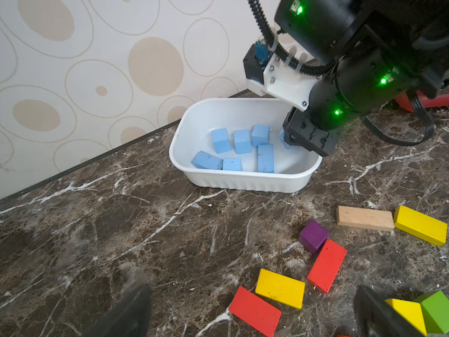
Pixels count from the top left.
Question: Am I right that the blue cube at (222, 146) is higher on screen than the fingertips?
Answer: Yep.

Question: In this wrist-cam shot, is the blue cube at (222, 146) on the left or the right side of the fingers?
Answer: left

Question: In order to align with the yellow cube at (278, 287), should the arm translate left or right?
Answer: right

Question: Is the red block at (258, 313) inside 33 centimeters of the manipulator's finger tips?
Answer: Yep.

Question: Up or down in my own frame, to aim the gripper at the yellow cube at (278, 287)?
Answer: down

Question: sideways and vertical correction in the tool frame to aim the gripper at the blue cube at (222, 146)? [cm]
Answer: left 5.9 and down 3.4

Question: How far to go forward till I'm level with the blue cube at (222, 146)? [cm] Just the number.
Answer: 31.3

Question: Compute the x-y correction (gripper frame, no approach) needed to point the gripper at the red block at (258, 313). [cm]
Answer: right 0.6 and down 15.9

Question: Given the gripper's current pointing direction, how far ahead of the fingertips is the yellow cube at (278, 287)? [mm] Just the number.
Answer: 111

